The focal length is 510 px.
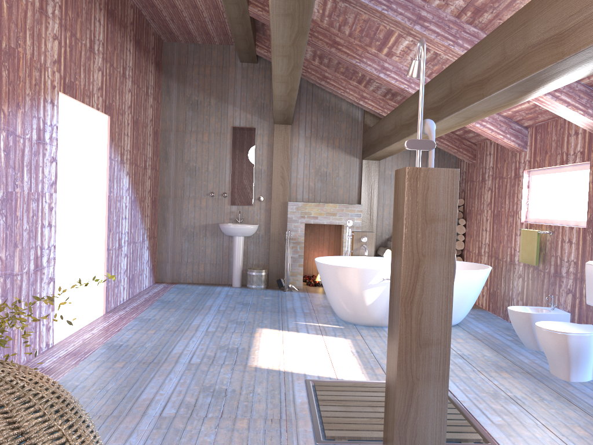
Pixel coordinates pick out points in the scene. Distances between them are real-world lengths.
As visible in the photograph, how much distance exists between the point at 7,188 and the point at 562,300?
4810mm

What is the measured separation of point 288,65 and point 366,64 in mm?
1520

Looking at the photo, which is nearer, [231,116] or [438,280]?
[438,280]

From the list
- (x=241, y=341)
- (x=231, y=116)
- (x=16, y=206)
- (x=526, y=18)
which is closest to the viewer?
(x=526, y=18)

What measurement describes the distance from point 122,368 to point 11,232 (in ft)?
4.14

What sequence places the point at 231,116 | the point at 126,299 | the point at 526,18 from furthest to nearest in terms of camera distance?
the point at 231,116 → the point at 126,299 → the point at 526,18

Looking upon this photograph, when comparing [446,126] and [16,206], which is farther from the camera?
[446,126]

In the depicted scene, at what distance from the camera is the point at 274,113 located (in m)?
6.80

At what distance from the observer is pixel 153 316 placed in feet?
18.2

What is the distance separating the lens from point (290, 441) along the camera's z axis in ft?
9.10

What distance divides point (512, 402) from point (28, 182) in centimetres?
379

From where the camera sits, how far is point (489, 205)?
6685 millimetres

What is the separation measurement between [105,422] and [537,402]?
2.77 metres

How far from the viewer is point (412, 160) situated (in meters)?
7.94

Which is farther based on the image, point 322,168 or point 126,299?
point 322,168

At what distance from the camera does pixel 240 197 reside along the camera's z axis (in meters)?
7.83

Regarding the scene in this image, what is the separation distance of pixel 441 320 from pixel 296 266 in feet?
17.4

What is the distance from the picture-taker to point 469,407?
11.0 ft

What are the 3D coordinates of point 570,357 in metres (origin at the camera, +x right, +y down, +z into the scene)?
(2.08, 1.02, 3.89)

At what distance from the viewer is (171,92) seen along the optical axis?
776cm

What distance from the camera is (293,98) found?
576 centimetres

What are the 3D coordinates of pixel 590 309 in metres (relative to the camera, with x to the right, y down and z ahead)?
(2.53, 0.74, 4.42)

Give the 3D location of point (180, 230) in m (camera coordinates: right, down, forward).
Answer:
(-1.76, 0.12, 7.84)
